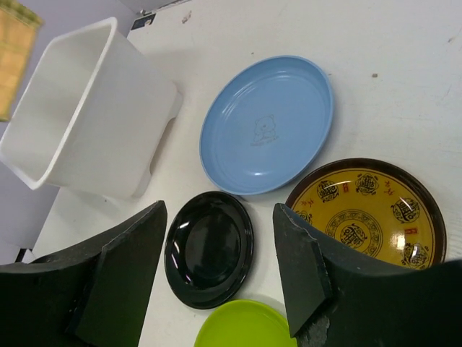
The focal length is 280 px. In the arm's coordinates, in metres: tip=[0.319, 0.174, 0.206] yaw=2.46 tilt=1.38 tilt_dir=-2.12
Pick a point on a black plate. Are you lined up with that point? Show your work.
Black plate: at (209, 250)
Spot straight below the gripper: (332, 259)
Gap right in the image ≈ -0.159 m
Gap up in the image ≈ 0.027 m
Image right, in the arm's axes = (cos(yaw), sin(yaw)) = (cos(2.46), sin(2.46)) = (-0.777, 0.630)
Image up, in the arm's axes = (-sin(yaw), cos(yaw)) = (-0.630, -0.777)
Move = gap right · image right + gap up · image up = -0.159 · (-0.777, 0.630) + 0.027 · (-0.630, -0.777) = (0.107, -0.121) m
Target = tip + move = (0.319, 0.174) + (0.107, -0.121) = (0.426, 0.053) m
Distance to move = √(0.107² + (-0.121)²) = 0.162 m
Lined up (within 0.02 m)? 0.162 ≥ 0.02, so no
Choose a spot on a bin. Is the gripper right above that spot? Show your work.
Bin: at (86, 115)
Spot straight below the gripper: (332, 259)
Gap right in the image ≈ -0.258 m
Gap up in the image ≈ 0.195 m
Image right, in the arm's axes = (cos(yaw), sin(yaw)) = (cos(2.46), sin(2.46)) = (-0.777, 0.630)
Image up, in the arm's axes = (-sin(yaw), cos(yaw)) = (-0.630, -0.777)
Move = gap right · image right + gap up · image up = -0.258 · (-0.777, 0.630) + 0.195 · (-0.630, -0.777) = (0.078, -0.314) m
Target = tip + move = (0.319, 0.174) + (0.078, -0.314) = (0.397, -0.140) m
Distance to move = √(0.078² + (-0.314)²) = 0.324 m
Lined up (within 0.02 m)? 0.324 ≥ 0.02, so no
